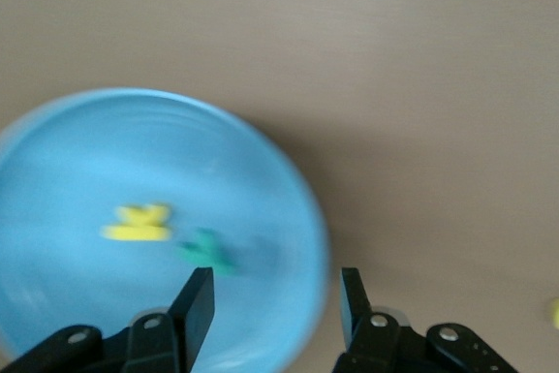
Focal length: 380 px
fingertips to the blue plate near x=95, y=152, forward component along the gripper's axis only? No need to be exact. Reply in plain English.
Answer: 5 cm or so.
pointing at the blue plate near x=95, y=152: required horizontal and vertical move
No need to be exact. Reply in plain English.
Answer: Needs 11 cm left and 5 cm up to point at the blue plate near x=95, y=152.
